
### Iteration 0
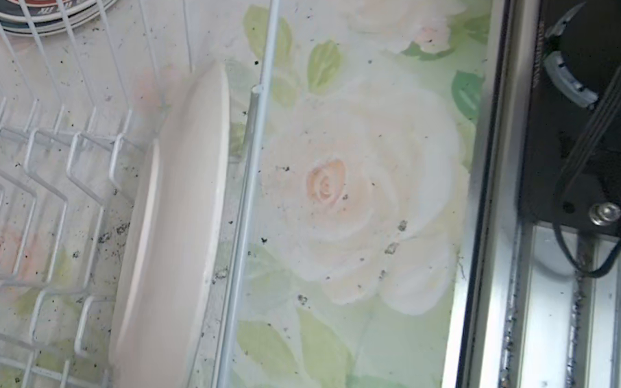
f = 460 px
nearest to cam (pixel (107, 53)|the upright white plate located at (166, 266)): the upright white plate located at (166, 266)
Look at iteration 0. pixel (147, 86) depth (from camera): 33cm

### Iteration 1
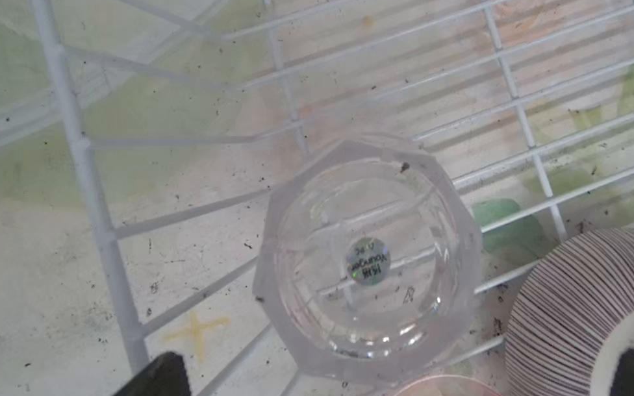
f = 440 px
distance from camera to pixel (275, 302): 13cm
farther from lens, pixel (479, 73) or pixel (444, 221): pixel (479, 73)
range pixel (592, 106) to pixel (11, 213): 32cm
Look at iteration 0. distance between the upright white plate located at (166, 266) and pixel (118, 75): 23cm
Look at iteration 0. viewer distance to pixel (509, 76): 34cm
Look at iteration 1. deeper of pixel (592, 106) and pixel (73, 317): pixel (73, 317)
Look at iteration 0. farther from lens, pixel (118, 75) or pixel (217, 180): pixel (118, 75)
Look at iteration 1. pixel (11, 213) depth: 26cm
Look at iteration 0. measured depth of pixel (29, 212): 30cm
